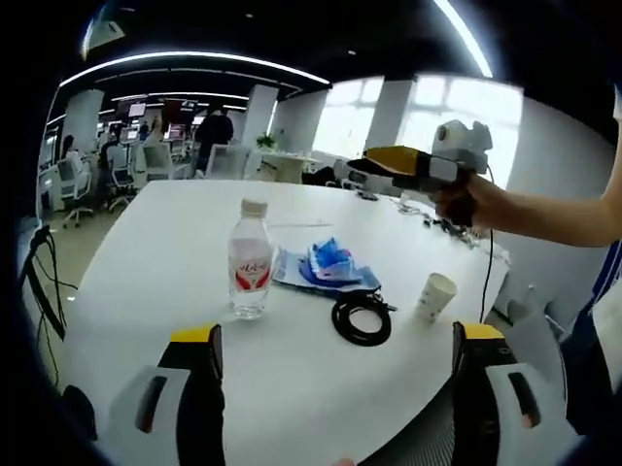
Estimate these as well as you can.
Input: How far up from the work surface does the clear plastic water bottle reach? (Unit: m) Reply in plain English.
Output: The clear plastic water bottle stands 0.172 m high.
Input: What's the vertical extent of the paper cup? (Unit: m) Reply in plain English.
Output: The paper cup rises 0.082 m from the work surface.
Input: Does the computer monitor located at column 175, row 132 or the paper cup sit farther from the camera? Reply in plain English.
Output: Given the computer monitor located at column 175, row 132 and the paper cup, the farther one from the lens is the computer monitor.
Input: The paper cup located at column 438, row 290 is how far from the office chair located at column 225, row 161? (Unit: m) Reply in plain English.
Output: A straight line from the office chair located at column 225, row 161 to the paper cup located at column 438, row 290 would be 2.039 m long.
